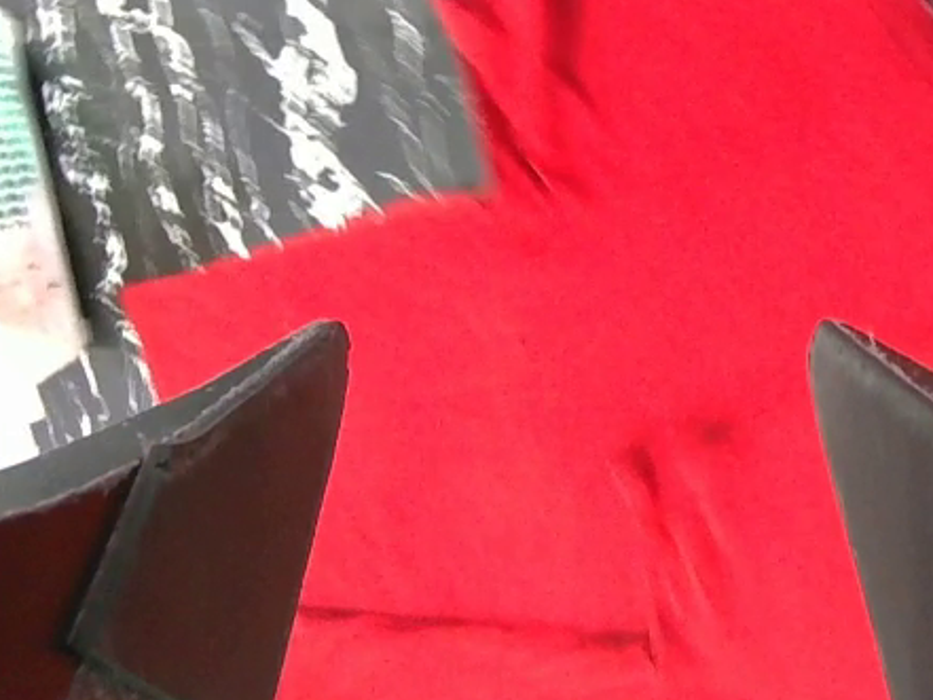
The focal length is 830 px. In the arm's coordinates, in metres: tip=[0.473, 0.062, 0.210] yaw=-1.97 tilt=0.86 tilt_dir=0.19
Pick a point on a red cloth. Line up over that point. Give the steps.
Red cloth: at (580, 527)
Spot straight below the gripper: (860, 195)
Gap right in the picture: about -0.130 m
Gap up in the picture: about -0.180 m
Picture right, in the arm's axes = (cos(yaw), sin(yaw)) = (cos(-1.97), sin(-1.97)) = (-0.389, -0.921)
Picture up, in the arm's axes = (-sin(yaw), cos(yaw)) = (0.921, -0.389)
Move = gap right * picture right + gap up * picture up = -0.130 * (-0.389, -0.921) + (-0.180) * (0.921, -0.389) = (-0.115, 0.190) m
Goal = tip + move = (0.473, 0.062) + (-0.115, 0.190) = (0.358, 0.252) m
Distance to move = sqrt((-0.115)^2 + 0.190^2) = 0.222 m
Already lined up (within 0.02 m)? 0.222 >= 0.02, so no
